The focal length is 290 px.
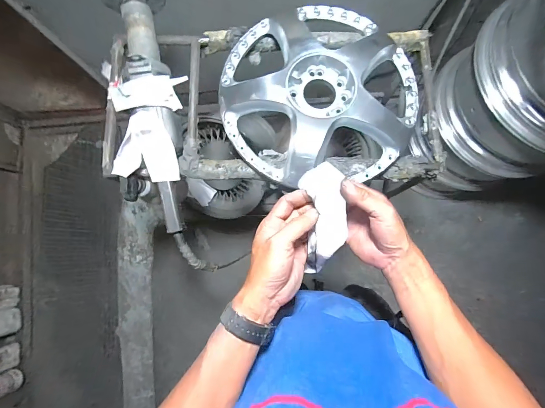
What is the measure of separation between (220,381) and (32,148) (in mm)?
1419

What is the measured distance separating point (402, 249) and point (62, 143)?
1489 mm

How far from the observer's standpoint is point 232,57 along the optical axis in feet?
2.06

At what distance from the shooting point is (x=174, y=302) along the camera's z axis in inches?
48.35

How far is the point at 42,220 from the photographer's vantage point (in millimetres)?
1286

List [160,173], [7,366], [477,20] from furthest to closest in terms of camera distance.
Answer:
1. [7,366]
2. [477,20]
3. [160,173]

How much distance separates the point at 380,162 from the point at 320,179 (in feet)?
0.82

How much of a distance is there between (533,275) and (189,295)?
58.75 inches

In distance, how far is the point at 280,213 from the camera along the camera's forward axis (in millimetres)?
380

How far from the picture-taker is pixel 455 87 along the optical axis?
0.84 m

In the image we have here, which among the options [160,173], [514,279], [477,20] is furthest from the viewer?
[514,279]

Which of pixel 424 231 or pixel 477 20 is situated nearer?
pixel 477 20

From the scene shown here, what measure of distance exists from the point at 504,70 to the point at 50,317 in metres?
1.76

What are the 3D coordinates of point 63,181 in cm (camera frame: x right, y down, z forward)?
(-90.2, -9.8, 135.0)

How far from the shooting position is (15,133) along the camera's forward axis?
4.145 ft

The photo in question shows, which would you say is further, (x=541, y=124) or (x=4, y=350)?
(x=4, y=350)

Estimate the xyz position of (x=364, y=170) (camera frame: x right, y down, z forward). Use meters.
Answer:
(0.192, -0.071, 0.593)

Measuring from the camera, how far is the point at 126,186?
0.60 meters

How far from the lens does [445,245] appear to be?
1.20m

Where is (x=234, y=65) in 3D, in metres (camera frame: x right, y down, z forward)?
(-0.078, -0.298, 0.627)

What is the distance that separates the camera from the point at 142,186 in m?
0.64

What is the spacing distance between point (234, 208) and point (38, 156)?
0.89 metres

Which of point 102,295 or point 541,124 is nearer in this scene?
point 541,124
